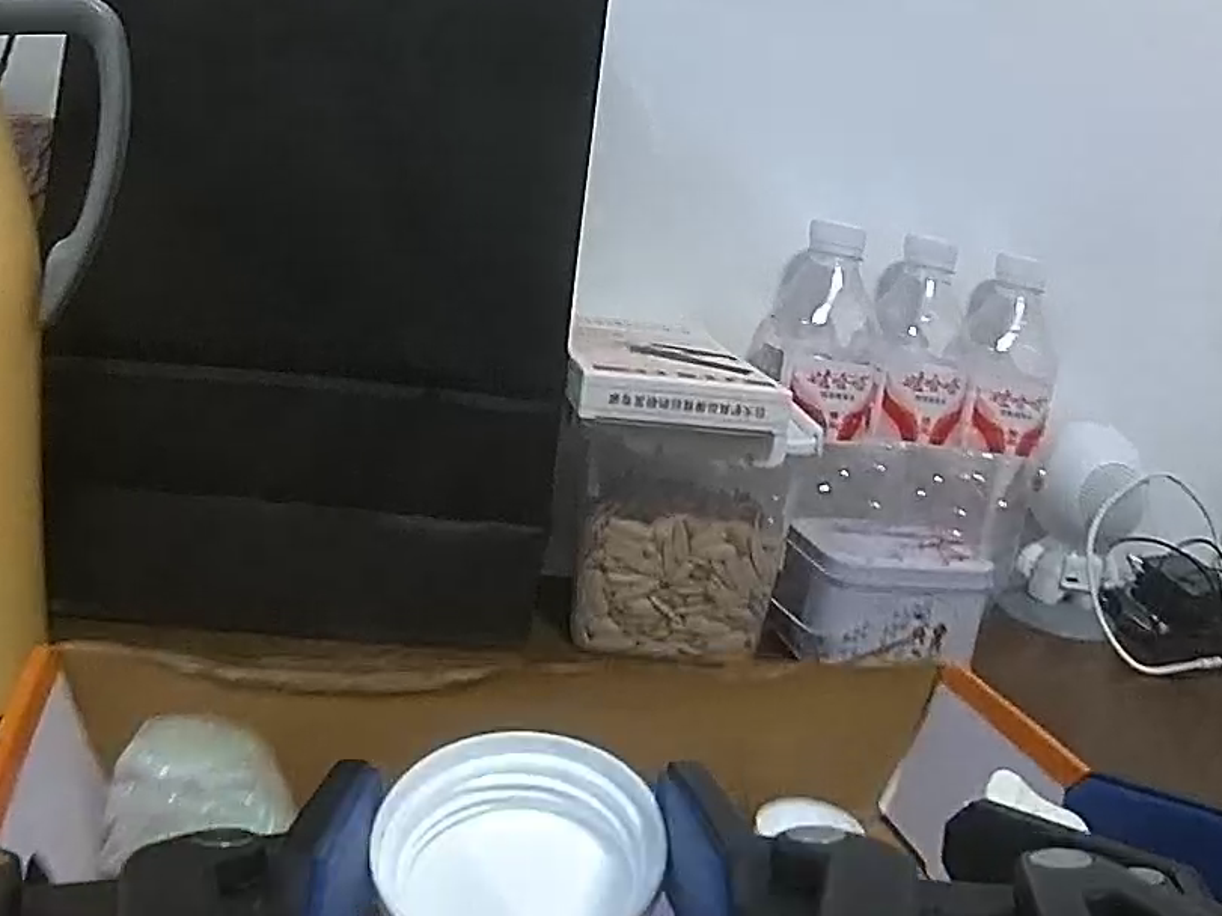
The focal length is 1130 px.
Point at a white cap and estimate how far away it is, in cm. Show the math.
Location: (514, 862)
Opposite edges: (377, 900), (667, 836)
Size in pixels = √((667 − 377)² + (900 − 836)²) = 297 px
Actual size ≈ 3.5 cm
Depth = focal length × actual size / size in pixels = 1130 × 3.5 / 297 = 13.3 cm
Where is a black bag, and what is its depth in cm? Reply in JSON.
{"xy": [318, 291], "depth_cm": 50.4}
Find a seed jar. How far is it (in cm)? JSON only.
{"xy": [672, 544], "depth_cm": 53.7}
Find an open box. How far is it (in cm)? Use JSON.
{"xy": [24, 714], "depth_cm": 29.2}
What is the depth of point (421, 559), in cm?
53.5
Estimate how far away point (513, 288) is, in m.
0.51
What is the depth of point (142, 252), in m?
0.49
